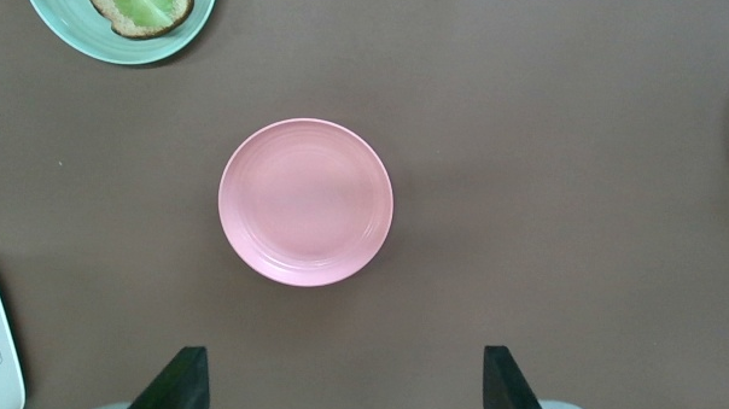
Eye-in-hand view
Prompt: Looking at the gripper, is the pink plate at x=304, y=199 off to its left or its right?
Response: Left

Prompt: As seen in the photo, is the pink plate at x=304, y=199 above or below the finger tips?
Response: Above

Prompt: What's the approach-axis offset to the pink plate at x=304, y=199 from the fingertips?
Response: ~15.5 in

